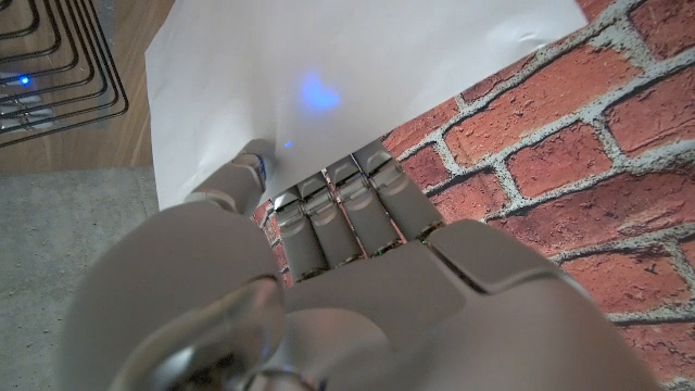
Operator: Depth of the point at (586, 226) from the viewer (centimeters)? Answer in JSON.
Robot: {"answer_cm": 28}
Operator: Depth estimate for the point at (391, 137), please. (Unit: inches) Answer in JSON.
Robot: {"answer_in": 16}
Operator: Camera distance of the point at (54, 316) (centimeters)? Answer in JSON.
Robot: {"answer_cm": 57}
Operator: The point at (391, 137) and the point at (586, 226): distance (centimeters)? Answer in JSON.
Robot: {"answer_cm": 27}
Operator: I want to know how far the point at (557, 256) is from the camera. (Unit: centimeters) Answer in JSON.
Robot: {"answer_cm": 30}
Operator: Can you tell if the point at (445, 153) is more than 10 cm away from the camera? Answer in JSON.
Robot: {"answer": true}
